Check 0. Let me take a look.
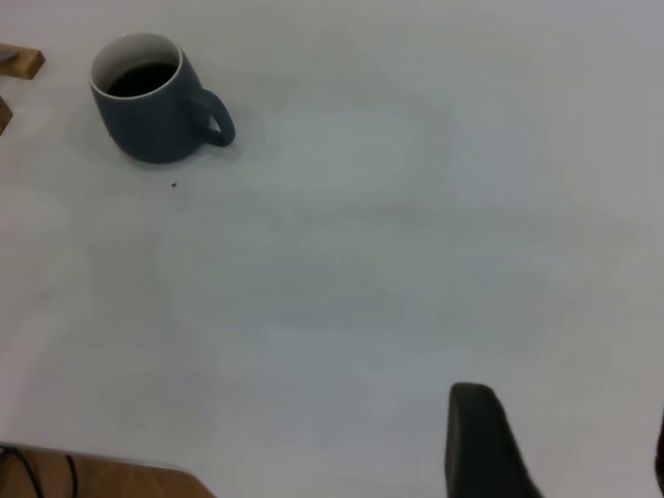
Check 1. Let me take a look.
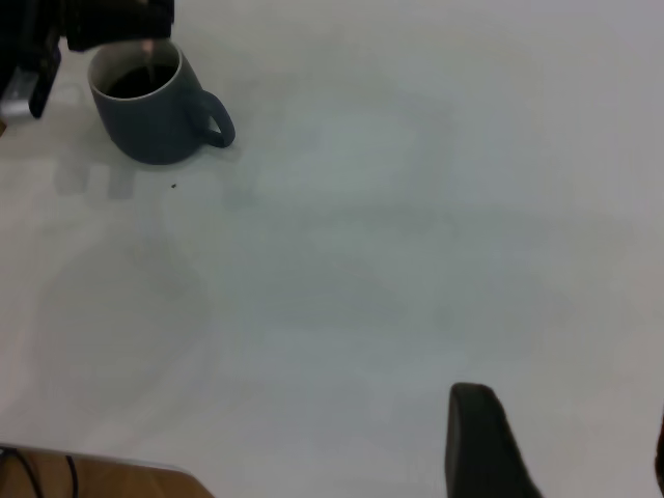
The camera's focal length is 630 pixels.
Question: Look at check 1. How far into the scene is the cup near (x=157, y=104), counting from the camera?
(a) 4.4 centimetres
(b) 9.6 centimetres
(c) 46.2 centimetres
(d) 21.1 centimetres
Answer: c

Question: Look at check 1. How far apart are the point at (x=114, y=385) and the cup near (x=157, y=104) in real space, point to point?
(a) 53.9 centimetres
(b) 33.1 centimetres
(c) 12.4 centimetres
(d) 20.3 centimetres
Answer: d

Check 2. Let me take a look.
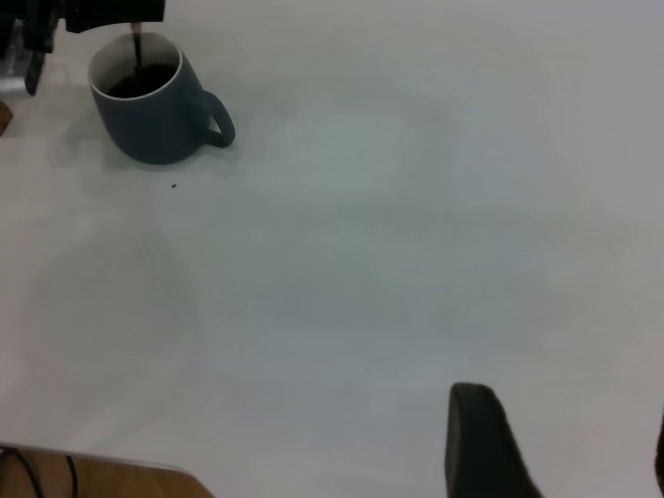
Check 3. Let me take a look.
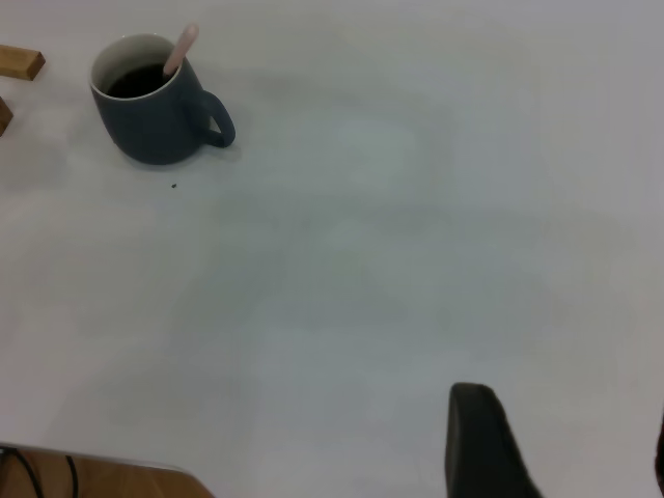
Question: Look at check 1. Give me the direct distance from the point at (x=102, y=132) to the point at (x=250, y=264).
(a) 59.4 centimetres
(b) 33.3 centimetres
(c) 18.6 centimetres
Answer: c

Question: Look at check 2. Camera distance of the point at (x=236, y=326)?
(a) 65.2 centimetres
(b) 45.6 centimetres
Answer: b

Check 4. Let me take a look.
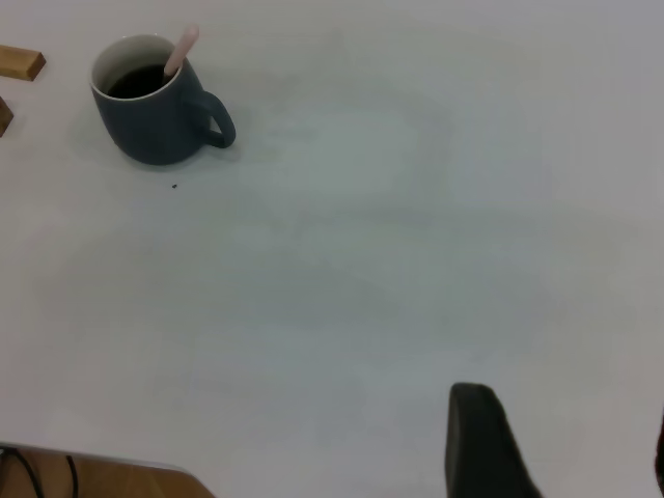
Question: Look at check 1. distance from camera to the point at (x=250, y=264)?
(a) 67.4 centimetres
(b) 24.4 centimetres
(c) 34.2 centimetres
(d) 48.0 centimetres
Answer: d

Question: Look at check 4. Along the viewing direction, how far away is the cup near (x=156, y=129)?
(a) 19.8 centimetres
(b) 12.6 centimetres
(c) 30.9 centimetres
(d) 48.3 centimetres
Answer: d

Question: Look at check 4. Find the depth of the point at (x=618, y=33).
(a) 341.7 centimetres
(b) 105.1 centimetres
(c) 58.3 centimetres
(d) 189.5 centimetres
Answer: c

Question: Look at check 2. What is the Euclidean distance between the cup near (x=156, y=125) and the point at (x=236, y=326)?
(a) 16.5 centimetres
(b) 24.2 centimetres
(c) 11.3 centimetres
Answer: a

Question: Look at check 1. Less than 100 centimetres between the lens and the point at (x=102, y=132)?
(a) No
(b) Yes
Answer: b

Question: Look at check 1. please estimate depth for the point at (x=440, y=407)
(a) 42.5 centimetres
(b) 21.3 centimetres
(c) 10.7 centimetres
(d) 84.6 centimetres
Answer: a

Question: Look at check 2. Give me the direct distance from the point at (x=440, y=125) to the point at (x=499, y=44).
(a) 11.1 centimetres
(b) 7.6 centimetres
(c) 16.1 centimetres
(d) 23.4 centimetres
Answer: a

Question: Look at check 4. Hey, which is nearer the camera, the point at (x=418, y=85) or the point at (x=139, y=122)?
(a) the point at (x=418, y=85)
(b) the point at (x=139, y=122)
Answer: b

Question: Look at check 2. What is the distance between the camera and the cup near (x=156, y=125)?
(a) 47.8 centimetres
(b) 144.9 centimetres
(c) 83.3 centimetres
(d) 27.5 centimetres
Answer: a

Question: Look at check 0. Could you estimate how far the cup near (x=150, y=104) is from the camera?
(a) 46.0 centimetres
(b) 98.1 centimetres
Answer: a

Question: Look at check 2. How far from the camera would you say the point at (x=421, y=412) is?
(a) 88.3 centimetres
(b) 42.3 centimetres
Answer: b

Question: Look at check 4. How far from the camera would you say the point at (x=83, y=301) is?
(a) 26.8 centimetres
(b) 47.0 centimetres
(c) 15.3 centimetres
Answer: b

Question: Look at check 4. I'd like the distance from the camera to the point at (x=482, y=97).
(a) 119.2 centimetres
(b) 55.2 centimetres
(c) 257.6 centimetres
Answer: b

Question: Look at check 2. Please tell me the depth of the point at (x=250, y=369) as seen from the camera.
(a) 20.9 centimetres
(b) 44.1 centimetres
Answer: b

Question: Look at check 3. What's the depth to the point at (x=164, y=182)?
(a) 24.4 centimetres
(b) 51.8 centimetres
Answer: b

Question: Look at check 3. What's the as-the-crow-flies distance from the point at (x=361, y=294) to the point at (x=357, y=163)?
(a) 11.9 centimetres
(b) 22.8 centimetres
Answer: a

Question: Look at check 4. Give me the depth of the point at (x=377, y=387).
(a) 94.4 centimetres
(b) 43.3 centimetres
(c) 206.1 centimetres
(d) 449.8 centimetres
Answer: b

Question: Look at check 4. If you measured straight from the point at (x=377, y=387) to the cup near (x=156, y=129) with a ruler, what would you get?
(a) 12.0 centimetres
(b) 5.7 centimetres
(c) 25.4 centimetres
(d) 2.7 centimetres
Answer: c

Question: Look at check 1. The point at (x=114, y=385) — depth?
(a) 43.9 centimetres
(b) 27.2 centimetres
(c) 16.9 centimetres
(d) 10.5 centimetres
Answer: a

